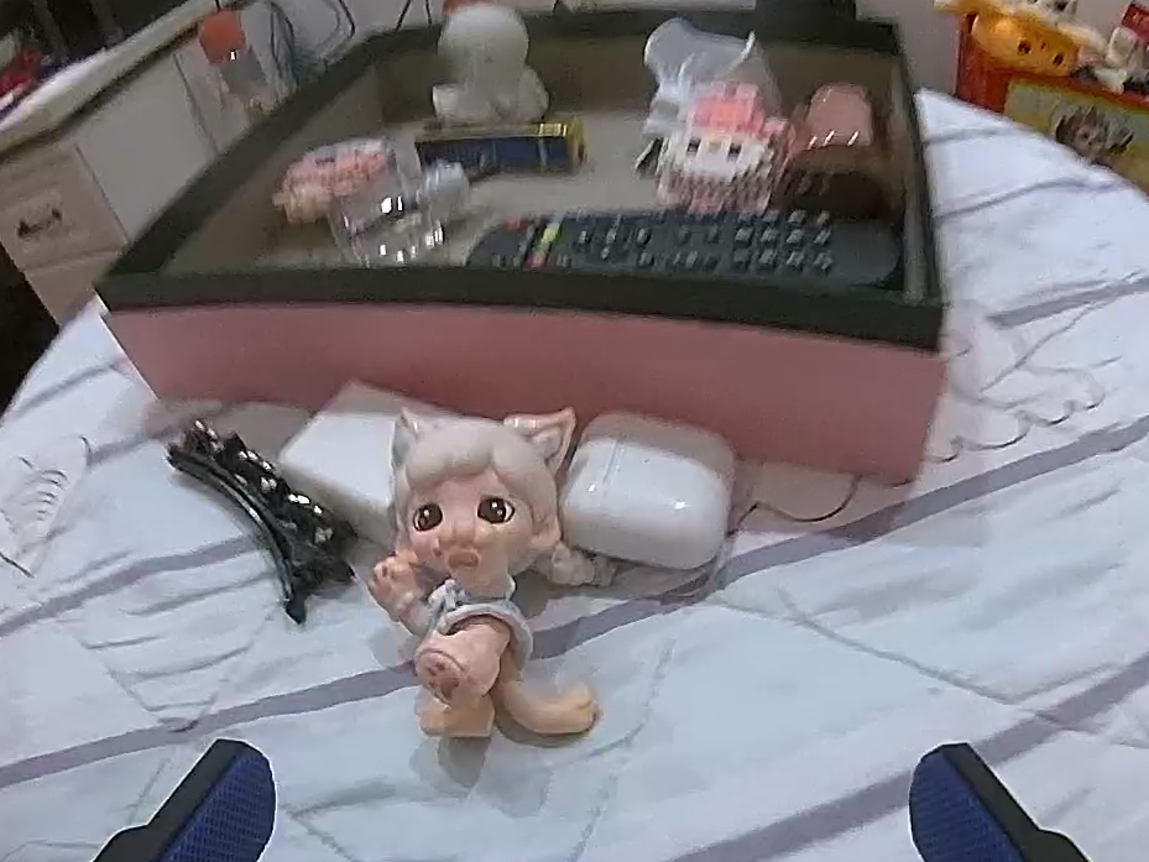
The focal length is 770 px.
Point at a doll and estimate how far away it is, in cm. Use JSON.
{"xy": [474, 482], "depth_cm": 17.6}
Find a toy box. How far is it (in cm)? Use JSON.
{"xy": [1140, 136], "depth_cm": 70.4}
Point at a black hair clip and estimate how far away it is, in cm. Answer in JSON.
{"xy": [308, 538], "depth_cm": 20.9}
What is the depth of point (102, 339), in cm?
30.6
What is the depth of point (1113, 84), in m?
0.699
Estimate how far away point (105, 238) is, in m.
0.889
